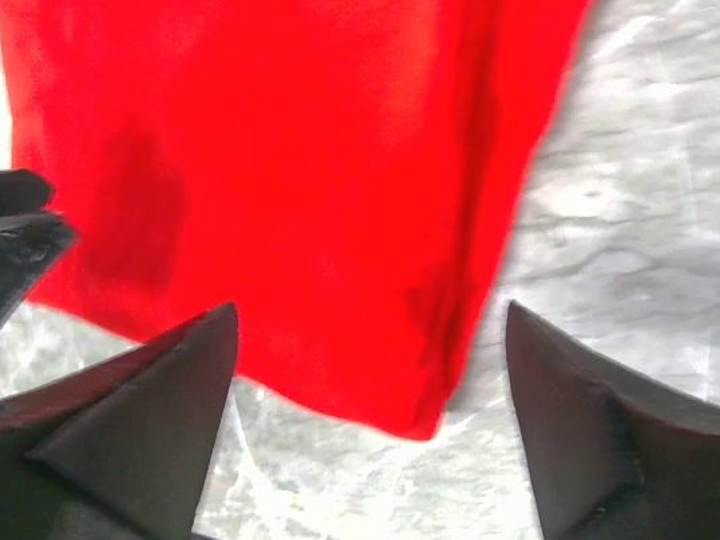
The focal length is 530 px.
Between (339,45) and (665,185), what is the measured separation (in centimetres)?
11.5

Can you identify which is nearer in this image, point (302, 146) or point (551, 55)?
point (551, 55)

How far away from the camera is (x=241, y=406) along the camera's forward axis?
27.4 centimetres

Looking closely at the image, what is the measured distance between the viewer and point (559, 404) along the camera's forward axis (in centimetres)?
9.8

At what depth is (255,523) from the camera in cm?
29.8

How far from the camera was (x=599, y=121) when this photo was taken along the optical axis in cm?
16.3

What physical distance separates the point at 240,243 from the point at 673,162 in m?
0.158

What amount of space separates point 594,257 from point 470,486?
0.115 m

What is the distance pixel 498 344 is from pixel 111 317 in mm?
188

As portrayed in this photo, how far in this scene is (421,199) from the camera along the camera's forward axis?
0.585ft

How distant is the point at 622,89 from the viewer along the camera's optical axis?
157mm

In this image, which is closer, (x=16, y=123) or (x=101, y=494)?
(x=101, y=494)

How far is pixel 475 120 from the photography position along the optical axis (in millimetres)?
170

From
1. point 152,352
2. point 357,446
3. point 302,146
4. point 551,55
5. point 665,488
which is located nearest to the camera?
point 665,488

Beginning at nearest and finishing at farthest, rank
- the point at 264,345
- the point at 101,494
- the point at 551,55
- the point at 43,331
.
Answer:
1. the point at 101,494
2. the point at 551,55
3. the point at 264,345
4. the point at 43,331

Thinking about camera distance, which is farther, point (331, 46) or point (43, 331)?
point (43, 331)

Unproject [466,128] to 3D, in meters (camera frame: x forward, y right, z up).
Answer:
(0.170, 0.035, 0.046)

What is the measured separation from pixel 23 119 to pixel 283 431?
0.637 ft

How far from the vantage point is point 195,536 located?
32.6cm

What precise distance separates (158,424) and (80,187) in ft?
0.613

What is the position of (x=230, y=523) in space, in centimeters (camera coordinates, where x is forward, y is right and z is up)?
(30.7, -7.3, -14.3)

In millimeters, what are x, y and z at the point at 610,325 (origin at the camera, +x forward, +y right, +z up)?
(181, 88, -19)

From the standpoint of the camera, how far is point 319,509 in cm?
27.3
